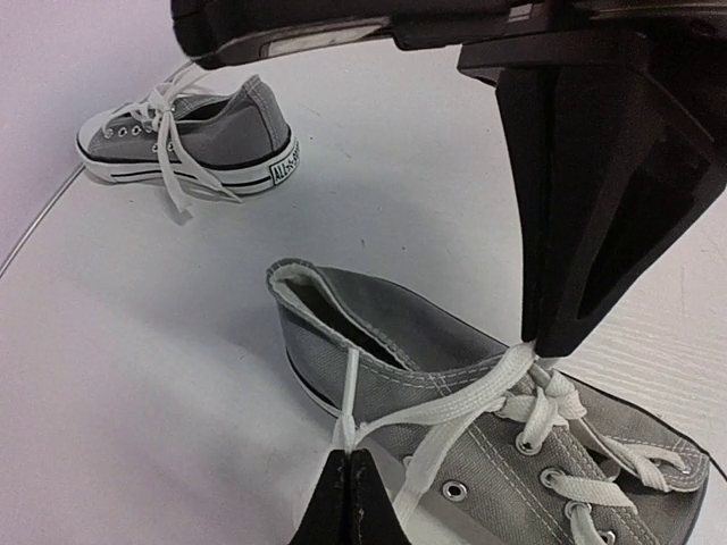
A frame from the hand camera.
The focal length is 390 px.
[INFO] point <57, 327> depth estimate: 230 millimetres
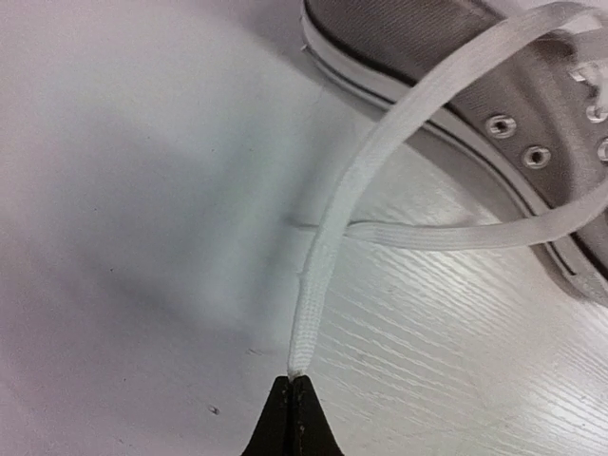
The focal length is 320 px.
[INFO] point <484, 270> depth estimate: 126 millimetres
